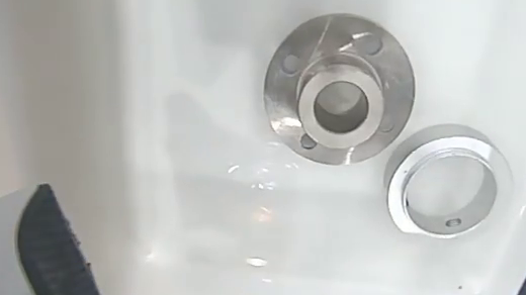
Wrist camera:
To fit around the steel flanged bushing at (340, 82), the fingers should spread 5.5 cm.
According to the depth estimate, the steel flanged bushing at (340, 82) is 16.5 cm from the camera.
